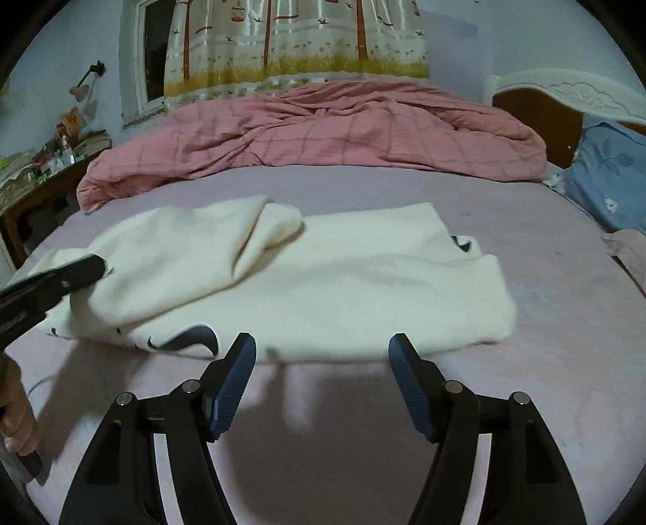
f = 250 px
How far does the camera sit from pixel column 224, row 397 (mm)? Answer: Estimated at 73 mm.
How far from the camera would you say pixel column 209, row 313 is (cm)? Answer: Depth: 15.9 cm.
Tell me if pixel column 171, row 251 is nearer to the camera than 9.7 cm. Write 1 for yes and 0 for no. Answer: 0
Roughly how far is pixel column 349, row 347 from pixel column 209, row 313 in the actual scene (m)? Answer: About 0.098 m.
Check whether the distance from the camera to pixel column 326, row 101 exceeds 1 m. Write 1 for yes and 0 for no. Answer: 0
